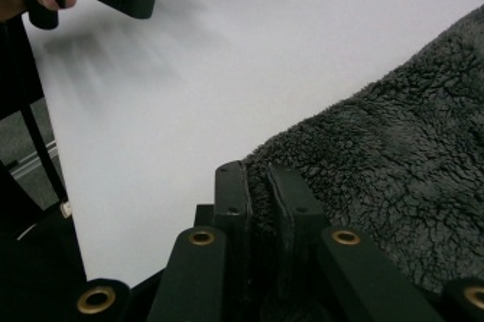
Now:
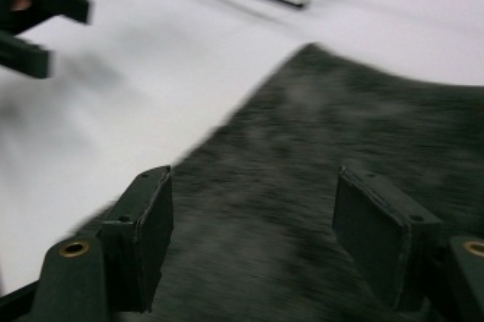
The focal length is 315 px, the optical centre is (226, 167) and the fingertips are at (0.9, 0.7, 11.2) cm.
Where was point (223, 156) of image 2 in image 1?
[392, 123]
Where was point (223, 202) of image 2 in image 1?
[407, 190]
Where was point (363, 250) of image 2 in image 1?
out of view
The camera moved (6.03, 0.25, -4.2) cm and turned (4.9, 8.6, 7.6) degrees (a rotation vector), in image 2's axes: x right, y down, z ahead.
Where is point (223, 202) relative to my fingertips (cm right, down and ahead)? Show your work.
In image 1: (407, 190)
Lens distortion: small
With the camera's turn undone = (407, 190) rotated by (-4.9, -8.6, -7.6) degrees = (353, 195)
Shift in x = 353 - 223 = 130 px
Pixels from centre = 353 - 226 = 127 px
Depth = (focal length × move right - pixels from centre × move ahead) / shift = (315 × 6.03 - 127 × (-4.2)) / 130 = (1899.45 - (-533.4)) / 130 = 2432.85 / 130 = 18.7 cm
Right of the camera = (x - centre x) × depth / focal length = (223 - 226) × 18.7 / 315 = -0.2 cm
Down from the camera = (y - centre y) × depth / focal length = (202 - 167) × 18.7 / 315 = 2.1 cm
Offset = (right, down, depth) - fingertips = (-0.2, 2.1, 18.7) - (0.9, 0.7, 11.2) = (-1.1, 1.4, 7.5) cm
Would the fingertips close on that exact spot? no
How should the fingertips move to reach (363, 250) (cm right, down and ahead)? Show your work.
In image 1: out of view, so can't triangulate
Depth ≈ 8.6 cm
Right of the camera = (x - centre x) × depth / focal length = (363 - 226) × 8.6 / 315 = 3.7 cm
Down from the camera = (y - centre y) × depth / focal length = (250 - 167) × 8.6 / 315 = 2.3 cm
Offset = (right, down, depth) - fingertips = (3.7, 2.3, 8.6) - (0.9, 0.7, 11.2) = (2.8, 1.6, -2.6) cm
Would the fingertips close on that exact spot? maybe
